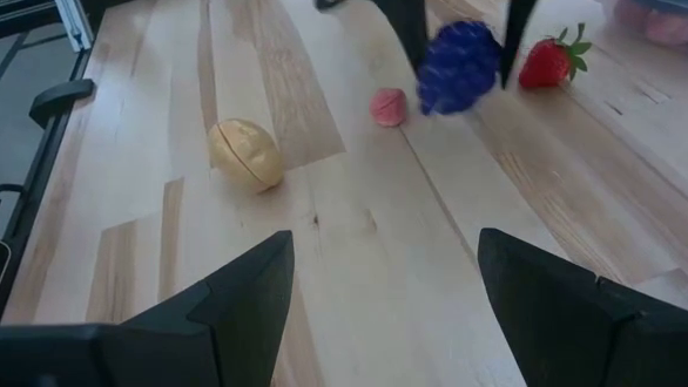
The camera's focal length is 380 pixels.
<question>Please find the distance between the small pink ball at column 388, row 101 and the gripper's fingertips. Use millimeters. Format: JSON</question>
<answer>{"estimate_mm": 178}</answer>
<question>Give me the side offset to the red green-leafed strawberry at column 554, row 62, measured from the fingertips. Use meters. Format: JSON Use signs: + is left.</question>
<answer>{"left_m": -0.133}</answer>
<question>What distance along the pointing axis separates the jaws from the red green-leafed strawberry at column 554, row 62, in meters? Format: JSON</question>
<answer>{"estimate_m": 0.183}</answer>
